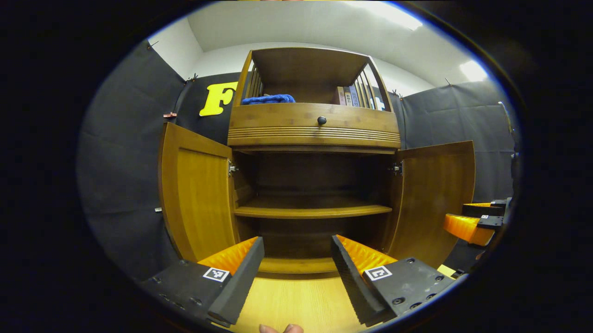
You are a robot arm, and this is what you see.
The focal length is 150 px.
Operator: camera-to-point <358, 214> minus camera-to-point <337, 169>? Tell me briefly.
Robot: Estimated -361 millimetres.
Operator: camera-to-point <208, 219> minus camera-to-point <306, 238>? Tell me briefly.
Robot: Estimated -493 millimetres.
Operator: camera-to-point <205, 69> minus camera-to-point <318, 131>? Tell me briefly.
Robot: Estimated 467 millimetres.
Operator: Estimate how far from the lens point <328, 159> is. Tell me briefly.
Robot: Estimated at 782 millimetres.
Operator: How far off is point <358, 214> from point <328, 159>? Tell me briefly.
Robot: I get 424 millimetres.
